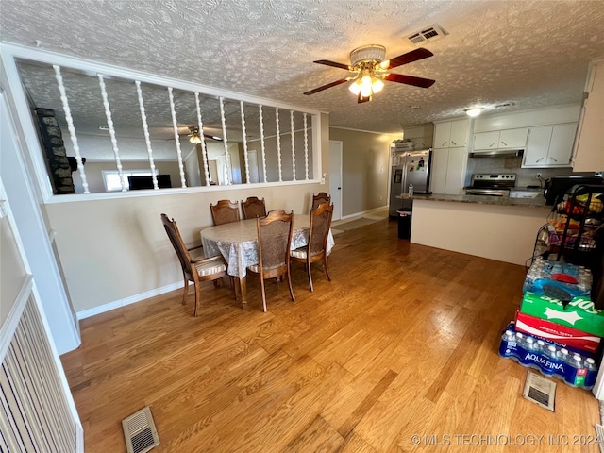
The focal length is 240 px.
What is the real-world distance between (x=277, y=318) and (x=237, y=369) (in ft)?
2.04

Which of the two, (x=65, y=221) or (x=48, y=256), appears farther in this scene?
(x=65, y=221)

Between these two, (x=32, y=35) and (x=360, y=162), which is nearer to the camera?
(x=32, y=35)

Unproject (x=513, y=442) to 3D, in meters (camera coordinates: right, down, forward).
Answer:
(1.06, 1.08, 1.23)

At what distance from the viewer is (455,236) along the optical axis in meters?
3.82

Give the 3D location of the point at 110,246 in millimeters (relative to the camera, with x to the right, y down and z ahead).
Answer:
(-1955, 208, 2498)

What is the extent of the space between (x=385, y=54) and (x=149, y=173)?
25.7ft

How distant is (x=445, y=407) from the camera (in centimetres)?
141

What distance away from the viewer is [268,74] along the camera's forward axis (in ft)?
8.65

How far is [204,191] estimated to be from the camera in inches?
122

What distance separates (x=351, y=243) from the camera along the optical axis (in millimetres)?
4434

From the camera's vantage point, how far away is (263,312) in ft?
7.78

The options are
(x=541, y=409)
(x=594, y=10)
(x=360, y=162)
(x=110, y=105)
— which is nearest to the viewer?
(x=541, y=409)

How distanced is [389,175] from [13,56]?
25.9ft

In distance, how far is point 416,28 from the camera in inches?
72.9

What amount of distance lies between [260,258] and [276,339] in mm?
713

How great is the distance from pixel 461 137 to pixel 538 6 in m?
3.91

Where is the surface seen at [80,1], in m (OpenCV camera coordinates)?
(-1.32, -1.34, 1.46)

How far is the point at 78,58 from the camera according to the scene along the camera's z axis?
216 cm

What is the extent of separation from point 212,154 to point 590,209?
9.36m

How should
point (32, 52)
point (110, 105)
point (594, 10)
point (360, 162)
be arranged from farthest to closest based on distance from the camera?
point (360, 162), point (110, 105), point (32, 52), point (594, 10)

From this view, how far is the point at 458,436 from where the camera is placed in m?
1.26

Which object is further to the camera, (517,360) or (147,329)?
(147,329)
